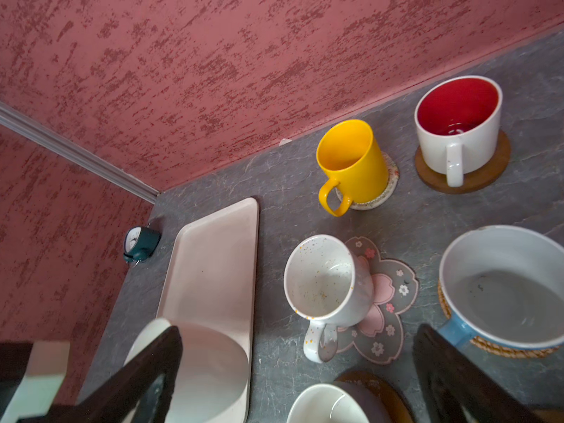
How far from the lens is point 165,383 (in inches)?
3.46

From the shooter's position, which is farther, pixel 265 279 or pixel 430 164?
pixel 265 279

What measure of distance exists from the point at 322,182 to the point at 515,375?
34.0 centimetres

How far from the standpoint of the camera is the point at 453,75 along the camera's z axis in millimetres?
380

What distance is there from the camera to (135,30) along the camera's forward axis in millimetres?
417

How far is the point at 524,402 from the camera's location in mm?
206

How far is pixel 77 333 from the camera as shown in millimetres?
672

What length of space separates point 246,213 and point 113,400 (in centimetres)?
47.1

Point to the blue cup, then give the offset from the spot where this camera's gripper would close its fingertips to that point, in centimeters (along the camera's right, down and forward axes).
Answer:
(512, 289), offset (23.5, 2.7, 13.9)

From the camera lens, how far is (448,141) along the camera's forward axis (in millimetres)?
252

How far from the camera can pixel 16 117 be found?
0.623 meters

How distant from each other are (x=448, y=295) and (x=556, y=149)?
9.80 inches

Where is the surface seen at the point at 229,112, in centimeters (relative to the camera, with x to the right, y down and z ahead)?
(-12.0, -21.4, 54.6)

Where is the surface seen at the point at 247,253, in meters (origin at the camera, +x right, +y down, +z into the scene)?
(-0.068, 0.078, 0.481)

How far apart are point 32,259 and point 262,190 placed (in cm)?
60.6

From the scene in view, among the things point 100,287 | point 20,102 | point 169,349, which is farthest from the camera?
point 100,287

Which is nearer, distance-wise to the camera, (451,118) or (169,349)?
(169,349)

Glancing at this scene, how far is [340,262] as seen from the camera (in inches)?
13.23
